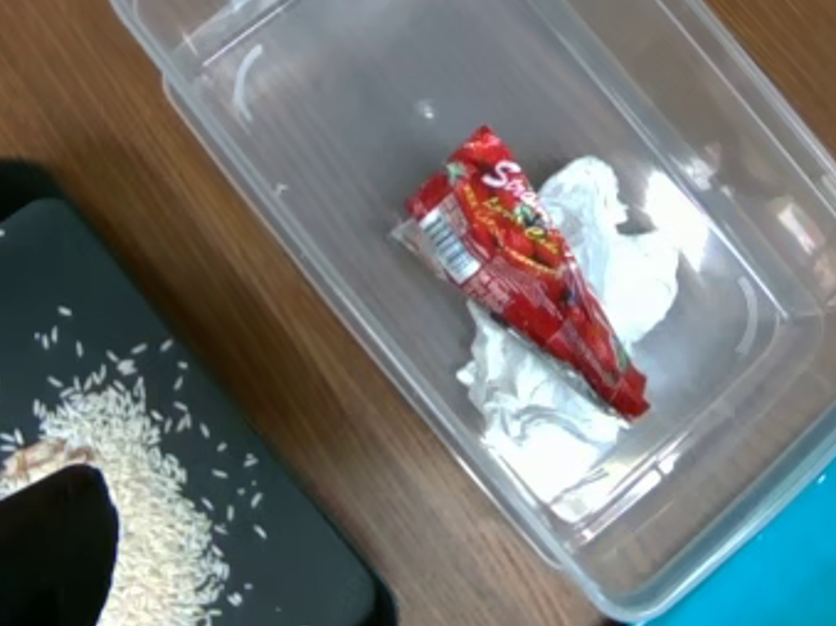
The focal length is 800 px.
Prompt: Along the approach direction, how far must the gripper still advance to reach the red wrapper? Answer in inches.
Response: 9.1

Prompt: Give the lateral move that would center the gripper on the red wrapper. Answer in inches.
Response: left: 0.3

